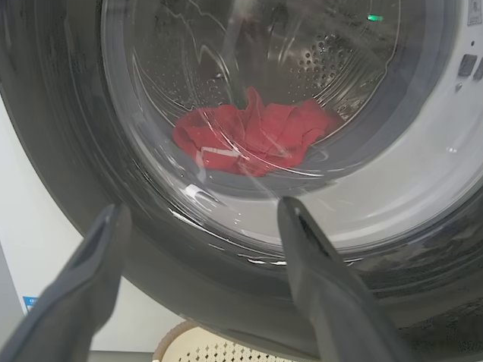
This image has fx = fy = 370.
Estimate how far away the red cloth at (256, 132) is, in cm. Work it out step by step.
True size ≈ 14.3 cm
Edges: (180, 119), (312, 143)
Size in the image = √((312 - 180)² + (143 - 119)²) = 134 px
Depth = focal length × true size / size in the image = 370 × 14.3 / 134 = 39.5 cm
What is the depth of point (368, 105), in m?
0.377
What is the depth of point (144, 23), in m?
0.325
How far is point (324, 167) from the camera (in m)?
0.392
